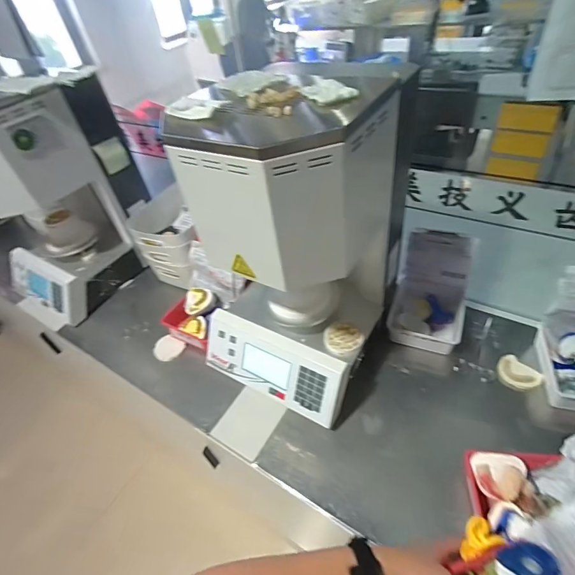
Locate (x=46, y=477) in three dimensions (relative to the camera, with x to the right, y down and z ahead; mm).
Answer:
(-1159, 917, 1735)

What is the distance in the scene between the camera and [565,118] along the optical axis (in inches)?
81.18

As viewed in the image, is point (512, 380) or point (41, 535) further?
point (41, 535)

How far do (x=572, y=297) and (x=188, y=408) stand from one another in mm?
848

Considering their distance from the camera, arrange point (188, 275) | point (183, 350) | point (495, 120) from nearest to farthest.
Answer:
point (183, 350) < point (188, 275) < point (495, 120)

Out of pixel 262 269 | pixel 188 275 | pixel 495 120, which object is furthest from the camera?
pixel 495 120

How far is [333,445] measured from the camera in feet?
2.352

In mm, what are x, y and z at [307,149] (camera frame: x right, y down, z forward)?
(23, -158, 413)

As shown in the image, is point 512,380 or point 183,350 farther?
point 183,350

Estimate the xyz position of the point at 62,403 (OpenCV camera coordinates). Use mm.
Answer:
(-1197, 620, 1917)

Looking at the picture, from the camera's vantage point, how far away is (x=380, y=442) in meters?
0.705

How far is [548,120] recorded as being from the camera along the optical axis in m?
2.131

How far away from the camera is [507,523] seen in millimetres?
544

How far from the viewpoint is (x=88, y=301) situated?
1051 millimetres

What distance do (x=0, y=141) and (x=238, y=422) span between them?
79.8cm

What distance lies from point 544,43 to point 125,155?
3.153 feet

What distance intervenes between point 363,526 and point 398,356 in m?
0.363

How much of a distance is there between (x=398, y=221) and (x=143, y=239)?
2.293 feet

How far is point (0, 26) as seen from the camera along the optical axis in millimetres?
1168

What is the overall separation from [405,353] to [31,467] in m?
1.922

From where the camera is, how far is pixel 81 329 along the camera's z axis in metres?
1.063

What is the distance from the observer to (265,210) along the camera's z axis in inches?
18.07

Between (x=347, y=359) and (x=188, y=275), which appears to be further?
(x=188, y=275)
